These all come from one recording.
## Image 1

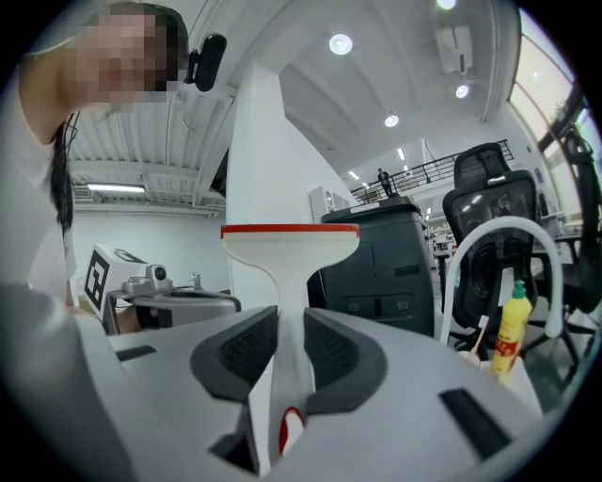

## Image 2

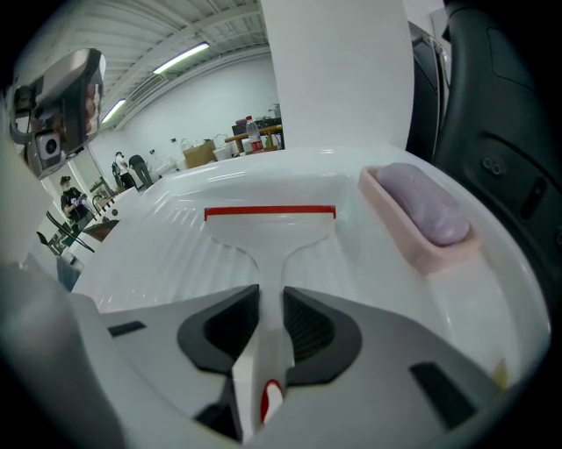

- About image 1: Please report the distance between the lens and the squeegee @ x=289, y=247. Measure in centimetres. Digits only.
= 11.0
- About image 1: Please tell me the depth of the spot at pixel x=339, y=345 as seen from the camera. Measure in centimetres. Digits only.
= 6.6
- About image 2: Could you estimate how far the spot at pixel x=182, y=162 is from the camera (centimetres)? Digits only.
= 325.8
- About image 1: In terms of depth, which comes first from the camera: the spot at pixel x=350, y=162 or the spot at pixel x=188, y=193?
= spot at pixel x=188, y=193
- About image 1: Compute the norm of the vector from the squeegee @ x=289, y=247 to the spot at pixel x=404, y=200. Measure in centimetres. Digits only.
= 63.8
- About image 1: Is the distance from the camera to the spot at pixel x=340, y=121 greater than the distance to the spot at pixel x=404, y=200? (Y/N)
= Y
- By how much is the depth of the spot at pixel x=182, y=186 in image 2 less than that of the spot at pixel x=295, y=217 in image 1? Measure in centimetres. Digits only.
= 40.1
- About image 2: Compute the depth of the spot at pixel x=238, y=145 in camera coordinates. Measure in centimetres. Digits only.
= 84.4
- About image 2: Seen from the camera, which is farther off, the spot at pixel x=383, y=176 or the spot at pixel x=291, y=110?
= spot at pixel x=291, y=110
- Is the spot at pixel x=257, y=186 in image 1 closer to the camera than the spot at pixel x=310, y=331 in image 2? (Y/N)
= N
